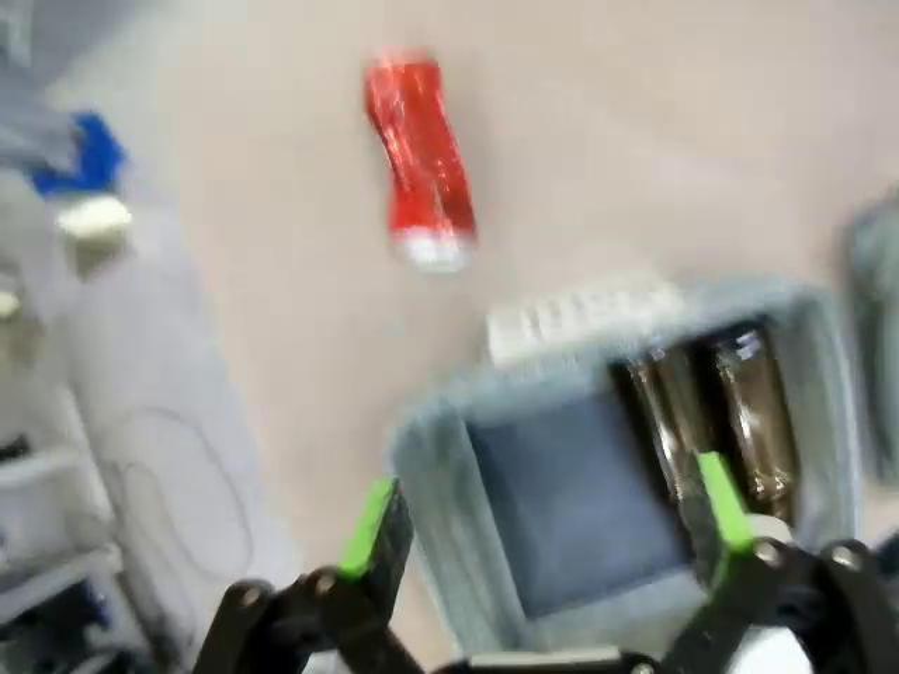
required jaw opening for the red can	1.8 inches
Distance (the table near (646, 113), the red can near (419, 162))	6.8 inches
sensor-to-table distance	12.9 inches
